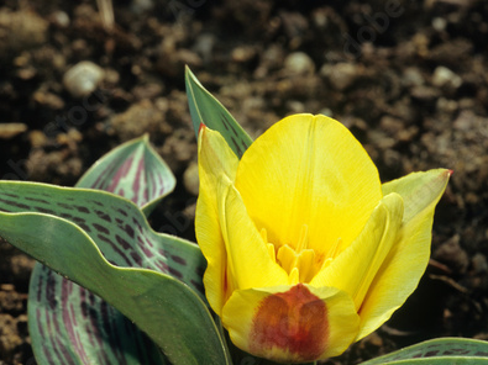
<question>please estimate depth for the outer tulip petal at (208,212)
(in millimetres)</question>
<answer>248 millimetres from the camera.</answer>
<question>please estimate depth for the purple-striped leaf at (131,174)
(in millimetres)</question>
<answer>339 millimetres from the camera.</answer>
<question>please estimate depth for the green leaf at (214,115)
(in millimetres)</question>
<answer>284 millimetres from the camera.</answer>
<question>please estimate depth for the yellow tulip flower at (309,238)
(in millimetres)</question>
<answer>261 millimetres from the camera.</answer>
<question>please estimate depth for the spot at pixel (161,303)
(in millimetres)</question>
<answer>250 millimetres from the camera.</answer>
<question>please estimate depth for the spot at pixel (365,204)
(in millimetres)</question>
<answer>252 millimetres from the camera.</answer>
